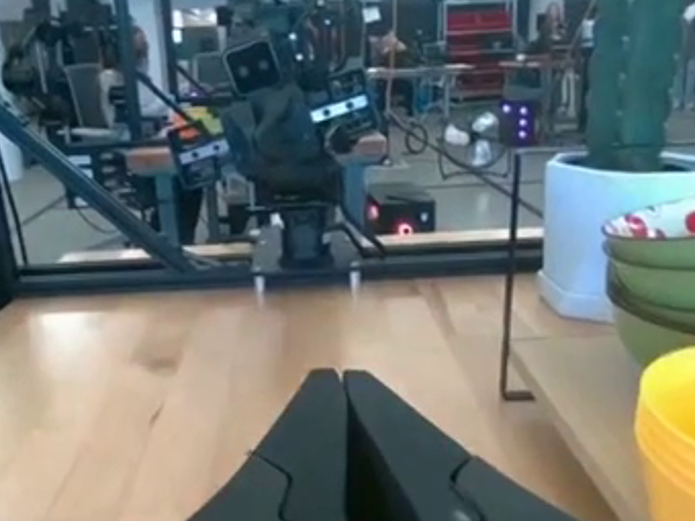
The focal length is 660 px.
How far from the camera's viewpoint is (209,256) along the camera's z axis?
0.873 m

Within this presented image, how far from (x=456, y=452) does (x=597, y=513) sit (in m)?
0.348

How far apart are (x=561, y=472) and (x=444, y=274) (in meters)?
0.438

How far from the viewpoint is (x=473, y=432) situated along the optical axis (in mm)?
468

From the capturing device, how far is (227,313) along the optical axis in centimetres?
74.0

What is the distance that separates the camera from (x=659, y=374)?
12.37 inches

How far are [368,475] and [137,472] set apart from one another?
396 millimetres

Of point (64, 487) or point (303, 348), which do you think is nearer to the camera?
point (64, 487)

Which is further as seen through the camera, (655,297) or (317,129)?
(317,129)

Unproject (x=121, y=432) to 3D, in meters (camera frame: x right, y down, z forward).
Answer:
(-0.172, 0.131, 0.486)

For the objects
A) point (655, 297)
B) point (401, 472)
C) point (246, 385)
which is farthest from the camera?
point (246, 385)

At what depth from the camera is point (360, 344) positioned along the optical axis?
63.4 cm

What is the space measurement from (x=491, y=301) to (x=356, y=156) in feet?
0.759

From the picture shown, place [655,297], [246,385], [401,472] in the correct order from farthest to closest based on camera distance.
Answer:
[246,385] → [655,297] → [401,472]

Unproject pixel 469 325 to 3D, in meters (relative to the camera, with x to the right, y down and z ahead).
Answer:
(0.118, 0.066, 0.668)

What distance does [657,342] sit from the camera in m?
0.379

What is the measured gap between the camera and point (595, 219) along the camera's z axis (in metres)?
0.644

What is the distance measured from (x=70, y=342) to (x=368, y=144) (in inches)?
14.59

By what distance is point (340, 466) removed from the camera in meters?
0.071

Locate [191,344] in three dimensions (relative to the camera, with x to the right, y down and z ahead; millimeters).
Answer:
(-158, 85, 654)

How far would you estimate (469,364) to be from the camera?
0.581 m

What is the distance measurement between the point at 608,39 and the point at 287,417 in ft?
2.110
